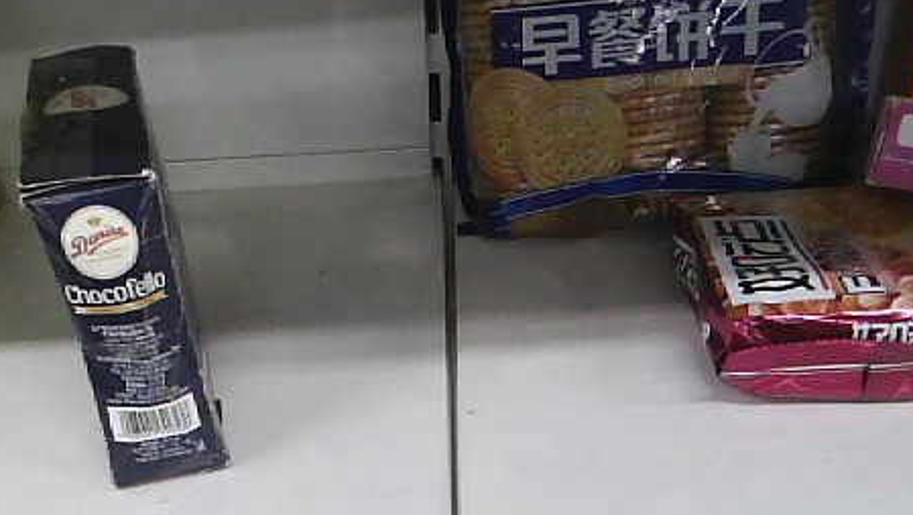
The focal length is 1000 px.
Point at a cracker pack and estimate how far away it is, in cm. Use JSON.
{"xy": [627, 76], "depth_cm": 45.9}
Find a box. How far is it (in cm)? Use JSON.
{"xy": [92, 190], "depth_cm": 30.8}
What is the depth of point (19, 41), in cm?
55.8
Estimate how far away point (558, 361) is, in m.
0.411
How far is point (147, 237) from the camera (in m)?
0.317
